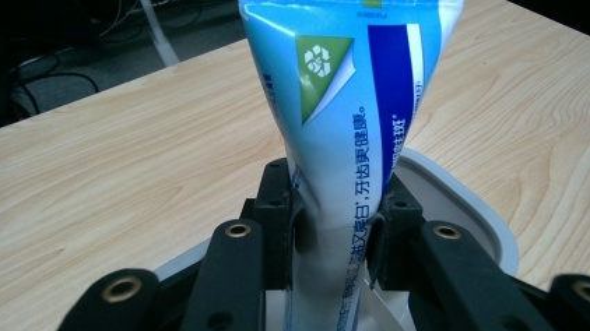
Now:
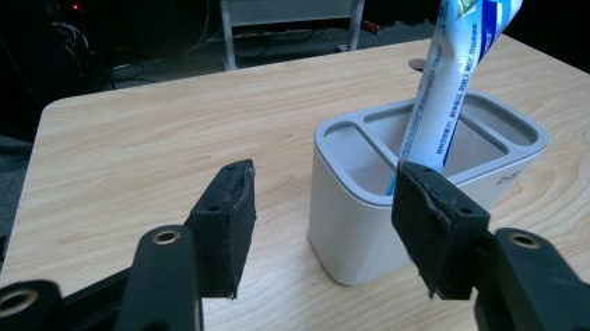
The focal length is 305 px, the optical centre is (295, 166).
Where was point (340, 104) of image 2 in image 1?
[247, 122]
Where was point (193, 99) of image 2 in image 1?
[44, 153]
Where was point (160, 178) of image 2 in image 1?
out of view
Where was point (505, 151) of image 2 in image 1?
hidden
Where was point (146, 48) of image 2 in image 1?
[51, 35]
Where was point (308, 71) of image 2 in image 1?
[206, 75]
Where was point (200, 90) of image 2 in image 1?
[55, 133]
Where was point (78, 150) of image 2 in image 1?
out of view
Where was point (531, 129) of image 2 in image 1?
[490, 228]
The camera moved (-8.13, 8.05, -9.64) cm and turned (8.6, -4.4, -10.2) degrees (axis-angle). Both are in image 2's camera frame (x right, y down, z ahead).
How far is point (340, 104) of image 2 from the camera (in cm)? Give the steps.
Same point in image 1: (247, 122)
Lens distortion: small
Corrected for the turn = (247, 122) rotated by (-8.6, 4.4, 10.2) degrees = (275, 162)
Disparity in x = 275 - 340 = -65 px
Pixels from centre = 275 - 295 = -20 px
Depth = (focal length · move right - pixels from centre · move ahead) / disparity = (305 · (-8.13) - (-20) · (-9.64)) / (-65) = (-2479.65 - 192.8) / (-65) = -2672.45 / (-65) = 41.1 cm
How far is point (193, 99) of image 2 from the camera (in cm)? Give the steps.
Same point in image 1: (44, 153)
Lens distortion: small
Corrected for the turn = (44, 153) rotated by (-8.6, 4.4, 10.2) degrees = (84, 158)
Disparity in x = 84 - 193 = -109 px
Pixels from centre = 84 - 295 = -211 px
Depth = (focal length · move right - pixels from centre · move ahead) / disparity = (305 · (-8.13) - (-211) · (-9.64)) / (-109) = (-2479.65 - 2034.04) / (-109) = -4513.69 / (-109) = 41.4 cm
